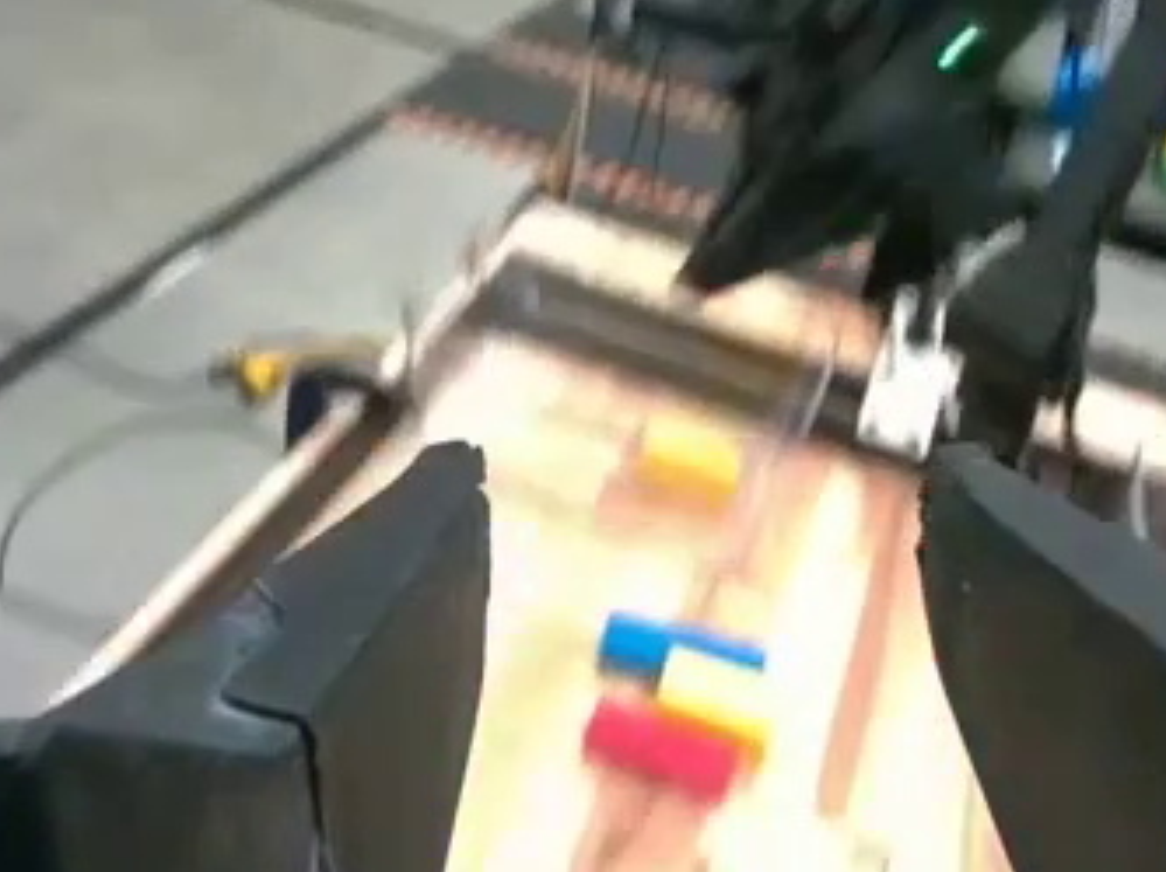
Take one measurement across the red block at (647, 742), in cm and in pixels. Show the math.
Actual span ≈ 7.8 cm
Endpoints: (590, 718), (734, 780)
Span in the image = sqrt((734 - 590)^2 + (780 - 718)^2) = 157 px
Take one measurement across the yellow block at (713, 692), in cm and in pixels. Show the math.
Actual span ≈ 5.8 cm
Endpoints: (666, 668), (768, 721)
Span in the image = sqrt((768 - 666)^2 + (721 - 668)^2) = 115 px
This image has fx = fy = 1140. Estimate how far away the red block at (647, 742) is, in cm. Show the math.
Depth = focal length * actual span / span in the image = 1140 * 7.8 / 157 = 56.6 cm
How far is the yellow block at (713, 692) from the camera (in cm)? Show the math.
Depth = focal length * actual span / span in the image = 1140 * 5.8 / 115 = 57.5 cm
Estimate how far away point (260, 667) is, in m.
0.064
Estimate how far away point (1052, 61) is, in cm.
106.1
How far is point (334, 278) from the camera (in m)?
2.357
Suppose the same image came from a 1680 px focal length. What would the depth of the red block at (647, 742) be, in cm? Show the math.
Depth = focal length * actual span / span in the image = 1680 * 7.8 / 157 = 83.5 cm
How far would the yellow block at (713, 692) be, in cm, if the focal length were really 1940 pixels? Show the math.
Depth = focal length * actual span / span in the image = 1940 * 5.8 / 115 = 97.8 cm
